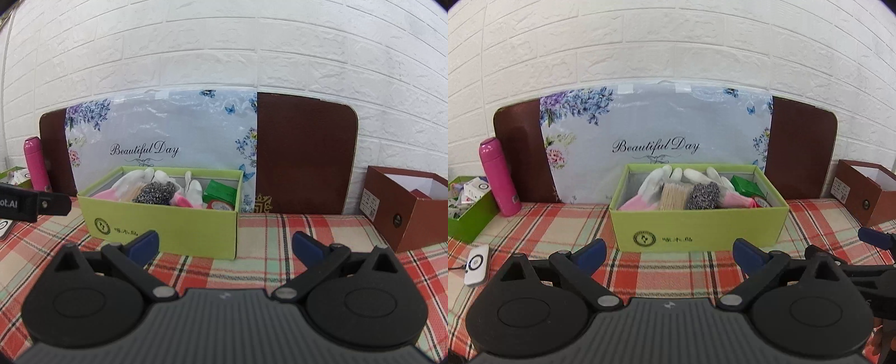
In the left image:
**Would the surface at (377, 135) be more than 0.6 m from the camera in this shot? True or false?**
False

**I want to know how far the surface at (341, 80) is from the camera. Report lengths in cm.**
34.2 cm

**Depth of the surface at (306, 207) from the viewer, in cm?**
42.0 cm

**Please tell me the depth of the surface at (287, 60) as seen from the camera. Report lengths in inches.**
13.6 in

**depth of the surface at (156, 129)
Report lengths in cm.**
39.7 cm

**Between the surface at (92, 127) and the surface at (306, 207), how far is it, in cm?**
51.8 cm

